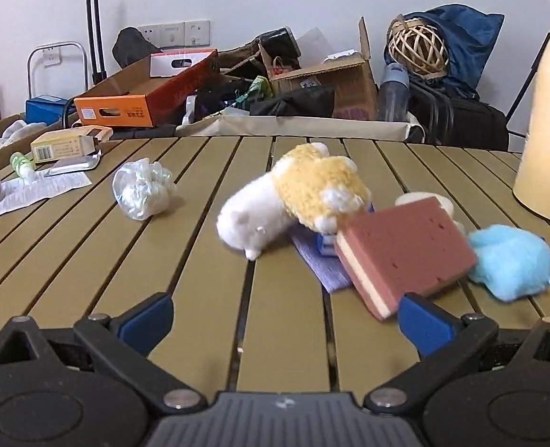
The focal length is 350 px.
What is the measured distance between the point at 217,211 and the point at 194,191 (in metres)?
0.062

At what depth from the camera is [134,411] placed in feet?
0.178

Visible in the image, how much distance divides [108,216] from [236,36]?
892mm

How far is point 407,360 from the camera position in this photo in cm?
20.0

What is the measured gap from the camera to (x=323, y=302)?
25.3 centimetres

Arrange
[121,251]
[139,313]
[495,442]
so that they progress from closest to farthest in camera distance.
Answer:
1. [495,442]
2. [139,313]
3. [121,251]

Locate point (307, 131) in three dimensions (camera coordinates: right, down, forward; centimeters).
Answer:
(5.9, -17.1, 63.6)

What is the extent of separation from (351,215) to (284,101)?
0.453 metres

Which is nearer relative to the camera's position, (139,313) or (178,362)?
(139,313)

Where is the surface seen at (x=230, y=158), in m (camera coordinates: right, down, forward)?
(-0.068, -0.098, 0.527)

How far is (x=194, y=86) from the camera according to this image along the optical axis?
779mm

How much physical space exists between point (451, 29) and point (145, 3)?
38.87 inches

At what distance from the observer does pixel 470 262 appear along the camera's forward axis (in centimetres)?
24.2

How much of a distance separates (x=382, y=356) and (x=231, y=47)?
1.093m

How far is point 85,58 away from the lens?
40.88 inches

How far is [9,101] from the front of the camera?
110.6 cm

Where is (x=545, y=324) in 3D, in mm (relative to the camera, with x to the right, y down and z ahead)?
(79, 31, 78)

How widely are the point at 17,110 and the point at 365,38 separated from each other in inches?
53.22

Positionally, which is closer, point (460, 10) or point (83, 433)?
point (83, 433)

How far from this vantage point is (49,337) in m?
0.082

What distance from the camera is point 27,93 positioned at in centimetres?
109.7

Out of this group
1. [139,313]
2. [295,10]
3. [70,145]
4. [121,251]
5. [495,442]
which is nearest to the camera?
[495,442]

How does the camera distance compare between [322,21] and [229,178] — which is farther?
[322,21]
